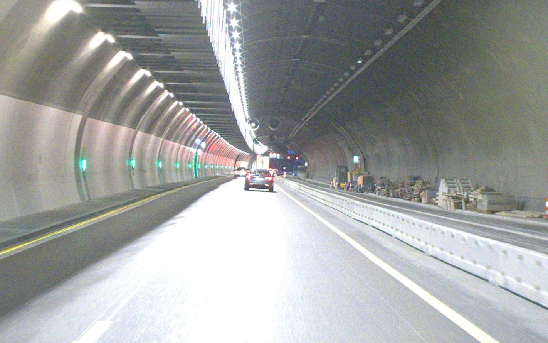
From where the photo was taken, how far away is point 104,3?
111ft

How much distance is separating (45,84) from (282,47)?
40936 mm

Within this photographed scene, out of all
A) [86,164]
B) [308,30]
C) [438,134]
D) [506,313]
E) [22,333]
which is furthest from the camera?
[438,134]

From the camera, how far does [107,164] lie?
52.0 meters

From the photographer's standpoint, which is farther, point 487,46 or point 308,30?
point 308,30

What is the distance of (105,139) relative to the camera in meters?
51.0

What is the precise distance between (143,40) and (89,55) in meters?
3.03

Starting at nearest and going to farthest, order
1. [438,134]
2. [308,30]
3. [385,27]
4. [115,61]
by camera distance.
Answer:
[115,61], [385,27], [308,30], [438,134]

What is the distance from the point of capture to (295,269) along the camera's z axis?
752 inches

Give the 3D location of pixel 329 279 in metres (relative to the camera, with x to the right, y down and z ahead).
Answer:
(0.74, 1.43, 17.65)

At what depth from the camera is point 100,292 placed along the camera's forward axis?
1561 cm

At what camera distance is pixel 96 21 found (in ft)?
114

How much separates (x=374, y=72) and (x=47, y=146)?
43.8 metres

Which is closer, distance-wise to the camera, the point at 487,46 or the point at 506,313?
the point at 506,313

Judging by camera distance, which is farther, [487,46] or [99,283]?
[487,46]

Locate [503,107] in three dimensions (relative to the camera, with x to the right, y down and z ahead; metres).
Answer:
(9.51, -2.65, 54.64)

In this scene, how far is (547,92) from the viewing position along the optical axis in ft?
151

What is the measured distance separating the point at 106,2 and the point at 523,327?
23.2m

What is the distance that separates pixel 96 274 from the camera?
60.0ft

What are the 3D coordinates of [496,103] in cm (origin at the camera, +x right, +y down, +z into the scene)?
(942, -287, 5602)

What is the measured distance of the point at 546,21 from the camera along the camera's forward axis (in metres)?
39.0

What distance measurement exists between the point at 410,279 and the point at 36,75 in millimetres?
17669

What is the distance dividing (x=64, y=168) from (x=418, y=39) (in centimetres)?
2154
